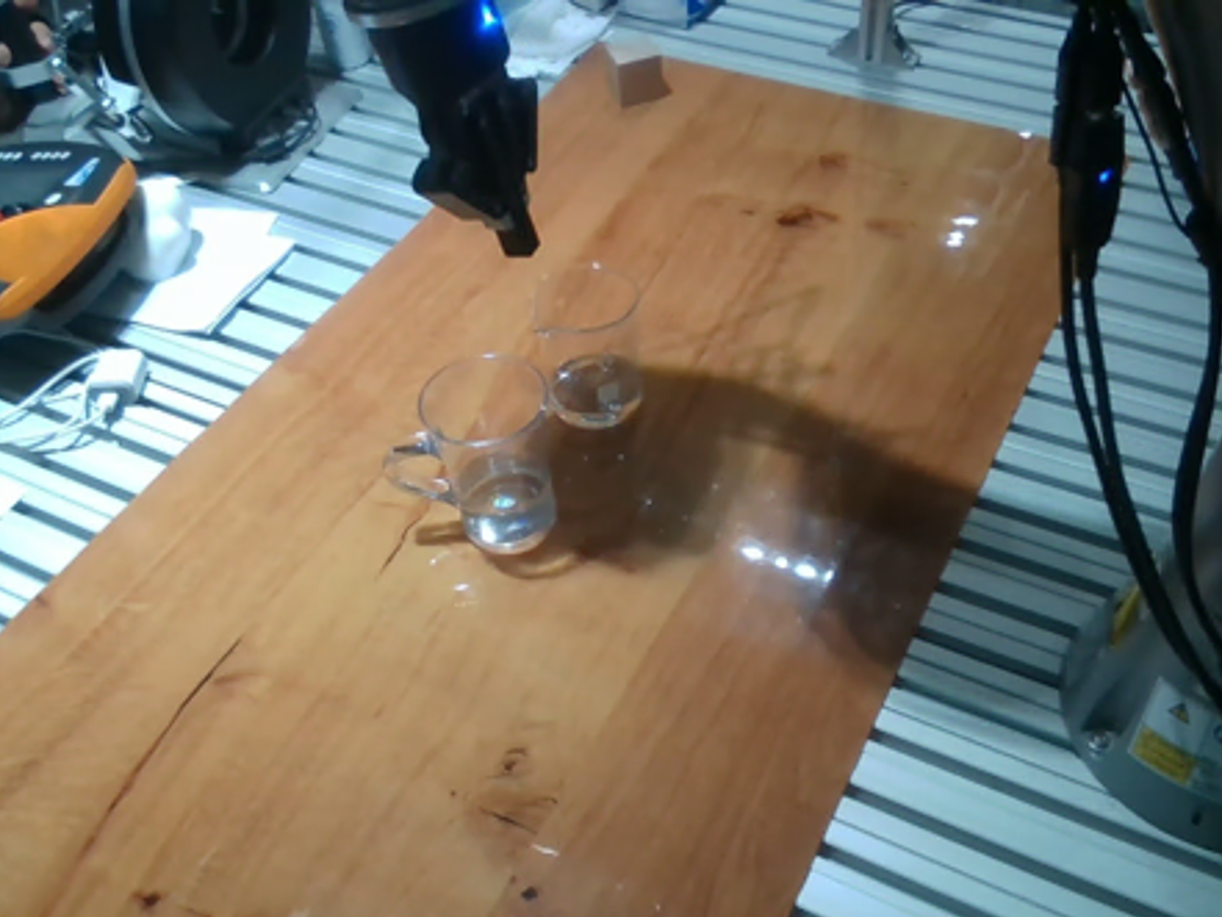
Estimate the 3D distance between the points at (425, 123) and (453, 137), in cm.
1.8
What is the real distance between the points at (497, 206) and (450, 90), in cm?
8.9
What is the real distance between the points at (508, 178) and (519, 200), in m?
0.015
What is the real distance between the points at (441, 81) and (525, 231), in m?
0.123
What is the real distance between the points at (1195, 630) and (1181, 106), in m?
0.297
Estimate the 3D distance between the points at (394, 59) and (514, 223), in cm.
13.0
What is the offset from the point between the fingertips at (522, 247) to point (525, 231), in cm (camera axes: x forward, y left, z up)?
-1.8, -0.4, 0.7
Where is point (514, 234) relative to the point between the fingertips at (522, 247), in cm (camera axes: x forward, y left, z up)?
-2.2, 0.3, 0.5
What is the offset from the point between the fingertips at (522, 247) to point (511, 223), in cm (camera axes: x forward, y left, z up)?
-2.7, 0.4, 1.1
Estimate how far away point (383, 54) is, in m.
0.727
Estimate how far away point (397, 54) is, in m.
0.719
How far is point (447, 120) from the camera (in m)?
0.742
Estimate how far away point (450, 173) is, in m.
0.746
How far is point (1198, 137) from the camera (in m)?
0.513
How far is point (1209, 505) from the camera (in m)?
0.686
